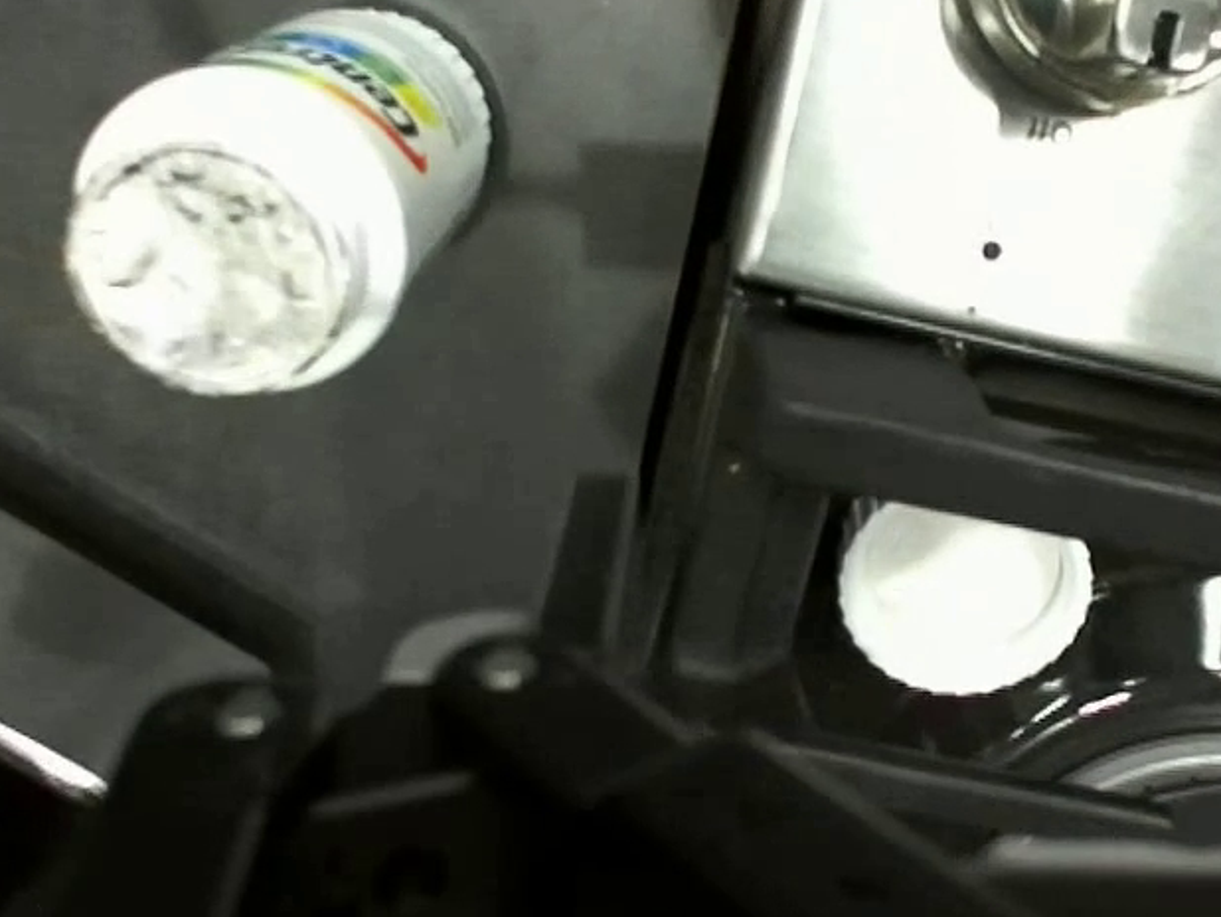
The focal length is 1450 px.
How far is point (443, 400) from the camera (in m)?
0.340
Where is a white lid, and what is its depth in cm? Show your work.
Position in the image: (965, 589)
Opposite edges: (839, 583), (1079, 629)
Size in pixels = sqrt((1079 - 839)^2 + (629 - 583)^2) = 244 px
True size ≈ 4.9 cm
Distance from the camera = focal length * true size / size in pixels = 1450 * 4.9 / 244 = 29.1 cm
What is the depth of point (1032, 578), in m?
0.290
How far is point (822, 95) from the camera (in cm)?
24.1
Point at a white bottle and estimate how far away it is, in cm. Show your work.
Position in the image: (279, 174)
Opposite edges: (217, 55), (355, 359)
Size in pixels = sqrt((355 - 217)^2 + (359 - 55)^2) = 334 px
True size ≈ 5.3 cm
Distance from the camera = focal length * true size / size in pixels = 1450 * 5.3 / 334 = 23.0 cm
